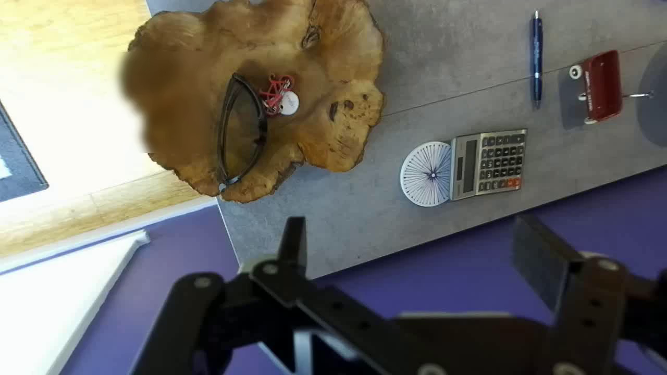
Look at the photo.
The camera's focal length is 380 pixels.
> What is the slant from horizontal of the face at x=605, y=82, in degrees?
9°
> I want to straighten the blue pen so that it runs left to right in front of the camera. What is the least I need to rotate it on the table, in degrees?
81°
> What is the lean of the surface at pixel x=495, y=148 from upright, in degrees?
85°
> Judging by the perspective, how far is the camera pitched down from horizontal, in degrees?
70°
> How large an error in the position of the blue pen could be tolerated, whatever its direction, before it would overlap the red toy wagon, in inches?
2.1 inches
